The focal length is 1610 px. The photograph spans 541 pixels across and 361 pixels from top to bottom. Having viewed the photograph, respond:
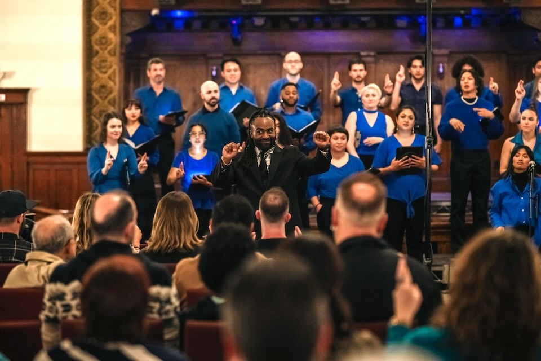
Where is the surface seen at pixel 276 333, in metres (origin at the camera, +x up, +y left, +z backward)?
(-0.24, -0.01, -2.52)

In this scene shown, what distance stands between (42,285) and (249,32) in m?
11.8

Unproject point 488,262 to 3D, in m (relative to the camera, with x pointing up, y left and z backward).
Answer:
(-0.19, -0.51, -3.76)

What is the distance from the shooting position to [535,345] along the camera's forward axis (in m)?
3.66

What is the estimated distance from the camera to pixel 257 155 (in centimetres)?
975

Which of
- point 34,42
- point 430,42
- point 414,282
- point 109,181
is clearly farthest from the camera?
point 34,42

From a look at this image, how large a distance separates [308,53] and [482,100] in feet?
17.4

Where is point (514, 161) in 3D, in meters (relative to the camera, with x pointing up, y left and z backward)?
(0.14, -1.73, -11.45)

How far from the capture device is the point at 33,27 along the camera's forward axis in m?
16.8

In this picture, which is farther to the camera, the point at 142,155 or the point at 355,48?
the point at 355,48

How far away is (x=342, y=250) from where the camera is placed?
4854 millimetres

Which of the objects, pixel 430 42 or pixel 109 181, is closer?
pixel 430 42

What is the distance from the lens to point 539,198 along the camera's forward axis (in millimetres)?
11301

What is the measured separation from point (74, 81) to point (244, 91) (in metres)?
3.15

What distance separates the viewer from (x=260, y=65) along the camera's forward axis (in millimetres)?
17680

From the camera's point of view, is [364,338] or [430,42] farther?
[430,42]

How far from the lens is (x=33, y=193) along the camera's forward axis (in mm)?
16811

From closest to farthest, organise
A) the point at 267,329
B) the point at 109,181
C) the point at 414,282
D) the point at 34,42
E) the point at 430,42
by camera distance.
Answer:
1. the point at 267,329
2. the point at 414,282
3. the point at 430,42
4. the point at 109,181
5. the point at 34,42

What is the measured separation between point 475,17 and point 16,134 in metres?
5.05

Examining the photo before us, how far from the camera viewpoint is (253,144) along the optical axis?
982cm

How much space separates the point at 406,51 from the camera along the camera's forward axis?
17.5m

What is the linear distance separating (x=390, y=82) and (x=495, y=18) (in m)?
4.01

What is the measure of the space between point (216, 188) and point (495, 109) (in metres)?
2.24
